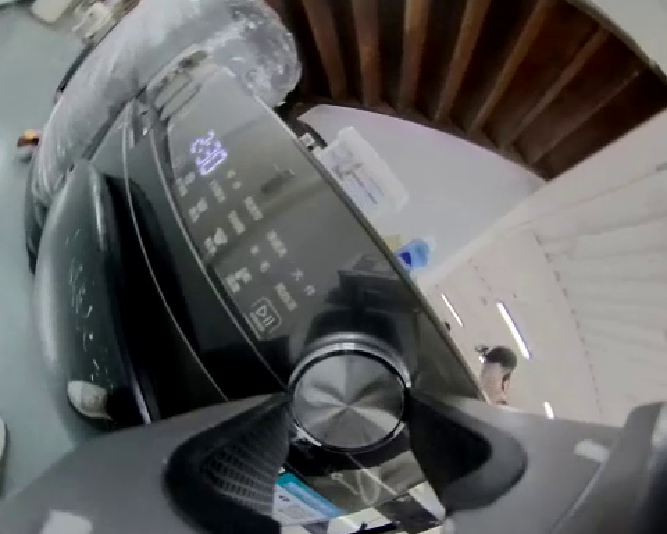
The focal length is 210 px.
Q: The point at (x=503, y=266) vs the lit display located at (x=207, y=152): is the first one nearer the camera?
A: nope
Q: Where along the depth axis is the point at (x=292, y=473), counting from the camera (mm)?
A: 103 millimetres
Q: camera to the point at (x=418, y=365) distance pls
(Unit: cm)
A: 10.2 centimetres
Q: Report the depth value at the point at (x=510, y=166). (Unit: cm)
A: 138.9 centimetres
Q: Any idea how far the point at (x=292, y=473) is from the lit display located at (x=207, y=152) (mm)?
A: 232 millimetres
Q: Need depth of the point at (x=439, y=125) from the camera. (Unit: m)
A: 1.406 metres
